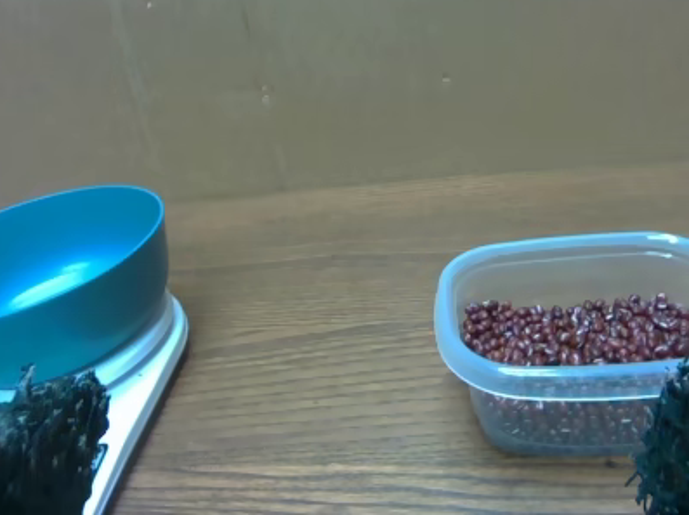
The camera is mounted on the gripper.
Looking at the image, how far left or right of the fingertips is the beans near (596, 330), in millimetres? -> Looks like 118 millimetres to the right.
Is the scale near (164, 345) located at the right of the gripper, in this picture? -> Nope
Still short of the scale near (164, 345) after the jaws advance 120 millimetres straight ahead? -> Yep
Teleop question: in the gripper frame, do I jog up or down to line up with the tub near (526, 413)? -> To aim directly at the tub near (526, 413), the end effector must shift, in its own frame, down.
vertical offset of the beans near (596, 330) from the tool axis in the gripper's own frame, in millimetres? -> The TCP, moving up or down in the end effector's frame to center on the beans near (596, 330), needs to go 125 millimetres down.
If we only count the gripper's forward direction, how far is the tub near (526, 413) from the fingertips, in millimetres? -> About 131 millimetres, forward only.
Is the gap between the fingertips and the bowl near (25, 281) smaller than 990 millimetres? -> Yep
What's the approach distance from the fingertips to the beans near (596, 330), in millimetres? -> 185 millimetres from the fingertips.
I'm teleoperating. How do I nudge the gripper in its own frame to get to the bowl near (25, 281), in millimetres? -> In the gripper frame, the offset from the fingertips to the bowl near (25, 281) is 266 millimetres to the left, 156 millimetres down and 278 millimetres forward.
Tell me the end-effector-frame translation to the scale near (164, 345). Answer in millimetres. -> You'd move 147 millimetres to the left, 173 millimetres down and 228 millimetres forward.
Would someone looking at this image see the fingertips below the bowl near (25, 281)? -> Yep.
